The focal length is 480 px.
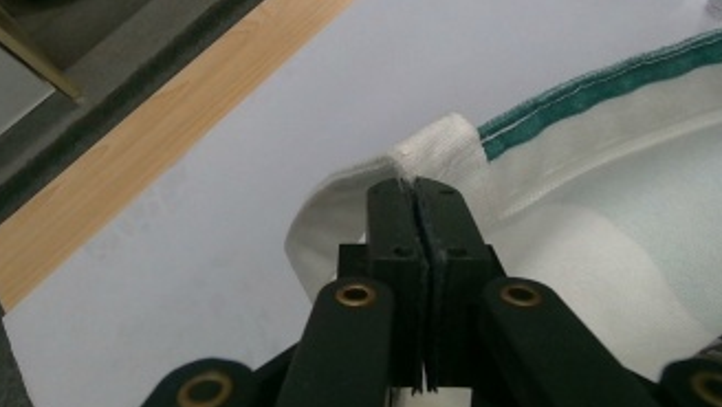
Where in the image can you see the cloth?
(432, 152)

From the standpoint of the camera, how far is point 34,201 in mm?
383

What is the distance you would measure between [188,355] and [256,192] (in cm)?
10.9

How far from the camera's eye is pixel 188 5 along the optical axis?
4.401 feet

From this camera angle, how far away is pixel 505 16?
1.115 ft

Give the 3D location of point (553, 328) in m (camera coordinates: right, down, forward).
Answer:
(0.026, 0.017, 0.064)

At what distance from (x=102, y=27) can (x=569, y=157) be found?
156.7 centimetres

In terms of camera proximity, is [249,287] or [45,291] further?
[45,291]

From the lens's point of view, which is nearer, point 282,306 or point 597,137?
point 597,137

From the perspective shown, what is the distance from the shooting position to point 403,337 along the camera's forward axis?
0.081 meters

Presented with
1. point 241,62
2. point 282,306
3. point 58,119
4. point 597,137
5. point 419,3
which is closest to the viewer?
point 597,137

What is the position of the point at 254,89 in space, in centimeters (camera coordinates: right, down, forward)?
(-8.7, -9.3, 38.5)

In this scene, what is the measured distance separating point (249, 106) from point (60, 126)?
1.152 metres

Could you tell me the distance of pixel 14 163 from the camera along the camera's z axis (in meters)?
1.232

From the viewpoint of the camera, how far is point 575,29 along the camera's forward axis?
1.057ft

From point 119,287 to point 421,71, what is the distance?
0.822ft

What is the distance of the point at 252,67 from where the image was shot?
0.396 metres

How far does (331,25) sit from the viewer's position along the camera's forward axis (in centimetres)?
37.2
